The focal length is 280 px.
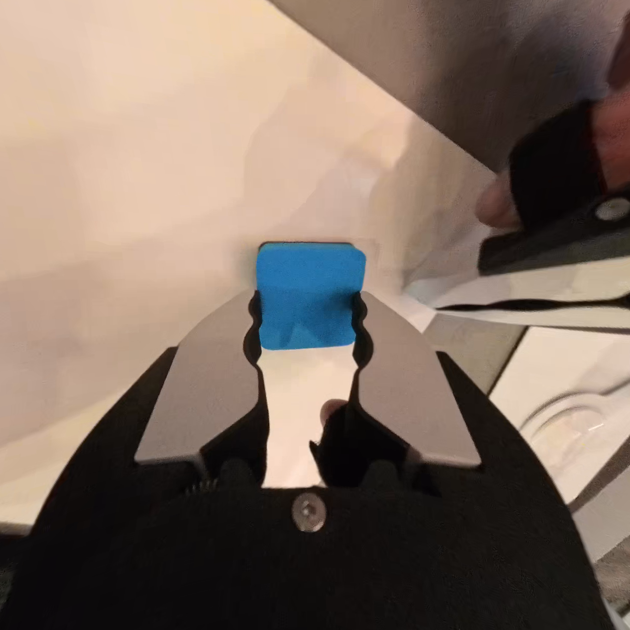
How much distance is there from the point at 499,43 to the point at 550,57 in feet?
0.087

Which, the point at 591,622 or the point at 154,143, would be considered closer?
the point at 591,622

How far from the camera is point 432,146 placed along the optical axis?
136mm

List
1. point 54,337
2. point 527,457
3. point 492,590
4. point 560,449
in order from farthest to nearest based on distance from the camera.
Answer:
point 560,449 → point 54,337 → point 527,457 → point 492,590

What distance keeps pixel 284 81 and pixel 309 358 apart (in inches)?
5.35

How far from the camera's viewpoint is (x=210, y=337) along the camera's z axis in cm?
9.6

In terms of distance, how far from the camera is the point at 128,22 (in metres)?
0.100

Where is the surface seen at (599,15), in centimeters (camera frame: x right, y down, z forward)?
(12.3, -12.9, 12.5)

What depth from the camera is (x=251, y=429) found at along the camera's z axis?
70 millimetres

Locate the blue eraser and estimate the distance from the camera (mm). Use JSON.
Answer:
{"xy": [306, 297], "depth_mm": 134}

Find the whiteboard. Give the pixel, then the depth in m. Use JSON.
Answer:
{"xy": [118, 158], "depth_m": 0.116}

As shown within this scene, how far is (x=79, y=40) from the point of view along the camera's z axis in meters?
0.100

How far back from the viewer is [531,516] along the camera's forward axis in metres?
0.054

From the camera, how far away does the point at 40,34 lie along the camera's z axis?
97mm

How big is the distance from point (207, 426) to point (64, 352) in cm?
13.2

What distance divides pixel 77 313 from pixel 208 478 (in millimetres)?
126

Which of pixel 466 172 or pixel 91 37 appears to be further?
pixel 466 172

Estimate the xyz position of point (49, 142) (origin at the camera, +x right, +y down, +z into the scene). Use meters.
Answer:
(-0.105, -0.068, 0.110)

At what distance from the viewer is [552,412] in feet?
0.740
